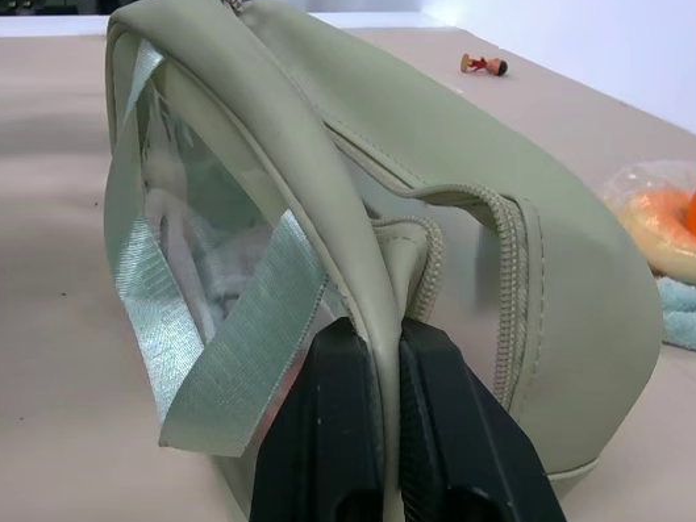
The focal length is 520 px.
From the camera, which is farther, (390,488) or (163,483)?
(163,483)

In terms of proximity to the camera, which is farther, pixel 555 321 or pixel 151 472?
pixel 151 472

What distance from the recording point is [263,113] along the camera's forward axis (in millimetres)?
114

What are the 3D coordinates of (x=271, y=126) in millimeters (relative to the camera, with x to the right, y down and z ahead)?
(-16, -29, 111)

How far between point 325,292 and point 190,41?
0.086m

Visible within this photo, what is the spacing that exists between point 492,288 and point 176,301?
120mm

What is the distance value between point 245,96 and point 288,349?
58 millimetres

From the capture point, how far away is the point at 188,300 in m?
0.182

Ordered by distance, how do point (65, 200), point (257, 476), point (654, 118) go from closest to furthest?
point (257, 476), point (65, 200), point (654, 118)

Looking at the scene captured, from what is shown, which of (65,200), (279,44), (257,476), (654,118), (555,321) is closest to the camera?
(257,476)

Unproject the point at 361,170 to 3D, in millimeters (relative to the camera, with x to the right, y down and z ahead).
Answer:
(4, -25, 143)

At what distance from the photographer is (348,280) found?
8.9 centimetres

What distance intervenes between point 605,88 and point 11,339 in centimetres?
73.3

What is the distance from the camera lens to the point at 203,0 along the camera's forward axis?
6.28 inches

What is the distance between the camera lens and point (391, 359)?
3.20 inches

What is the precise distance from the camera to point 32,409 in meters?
0.227

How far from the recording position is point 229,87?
123 mm

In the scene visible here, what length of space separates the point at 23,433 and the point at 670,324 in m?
0.352

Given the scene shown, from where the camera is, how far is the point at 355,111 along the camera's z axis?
0.514 ft

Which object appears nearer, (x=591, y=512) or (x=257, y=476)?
(x=257, y=476)

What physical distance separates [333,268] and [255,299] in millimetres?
27

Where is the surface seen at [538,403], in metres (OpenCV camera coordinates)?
(0.042, 0.031, 0.113)

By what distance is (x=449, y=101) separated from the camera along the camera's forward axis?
5.90 inches
